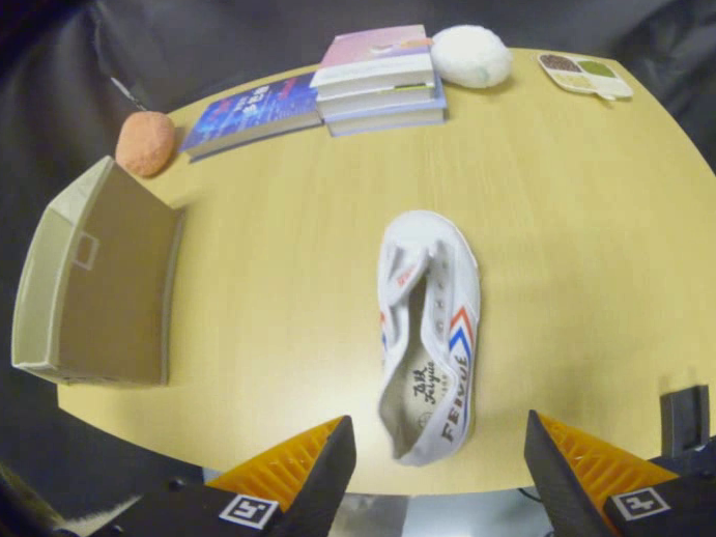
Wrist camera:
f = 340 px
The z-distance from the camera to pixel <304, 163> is 450 mm.
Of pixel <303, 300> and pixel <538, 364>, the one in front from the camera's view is pixel <538, 364>.
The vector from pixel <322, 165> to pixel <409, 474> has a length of 420 mm.
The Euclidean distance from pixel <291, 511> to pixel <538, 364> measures 264 mm.
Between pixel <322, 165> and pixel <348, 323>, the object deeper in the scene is pixel <322, 165>.
